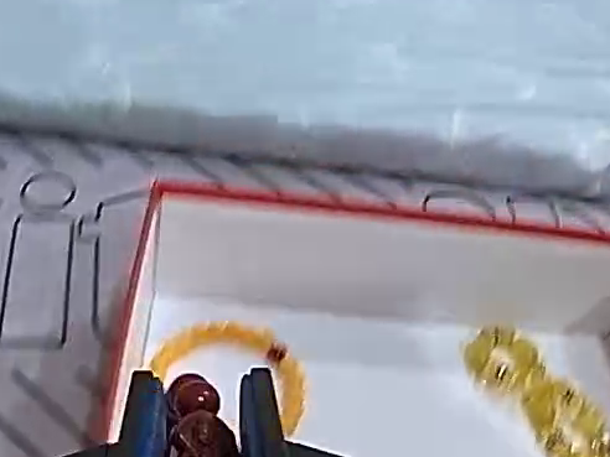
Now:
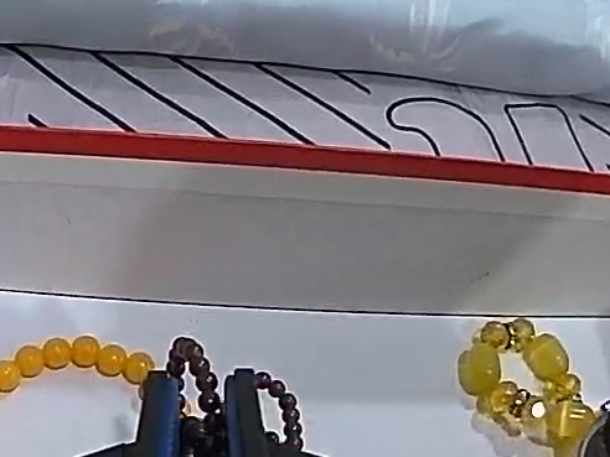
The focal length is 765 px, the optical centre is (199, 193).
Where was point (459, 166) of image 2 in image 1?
[458, 218]
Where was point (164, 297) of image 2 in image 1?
[280, 302]
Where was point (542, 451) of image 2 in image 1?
[520, 408]
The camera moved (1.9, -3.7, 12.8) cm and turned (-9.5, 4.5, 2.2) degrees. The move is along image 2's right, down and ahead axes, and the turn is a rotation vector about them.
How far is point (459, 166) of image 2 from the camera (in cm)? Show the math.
In image 1: (458, 218)
Lens distortion: too large to triangulate
Estimated depth ≈ 17.0 cm
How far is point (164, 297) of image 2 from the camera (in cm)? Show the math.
In image 1: (280, 302)
Lens distortion: small
Corrected for the turn = (280, 302) rotated by (9.5, -4.5, -2.2) degrees = (221, 172)
Shift in y = 172 − 297 = -125 px
Pixels from centre = 172 − 193 = -21 px
Depth = (focal length × move down − pixels from centre × move ahead) ÷ shift = (765 × (-3.7) − (-21) × 12.8) ÷ (-125) = (-2830.5 − (-268.8)) ÷ (-125) = -2561.7 ÷ (-125) = 20.5 cm
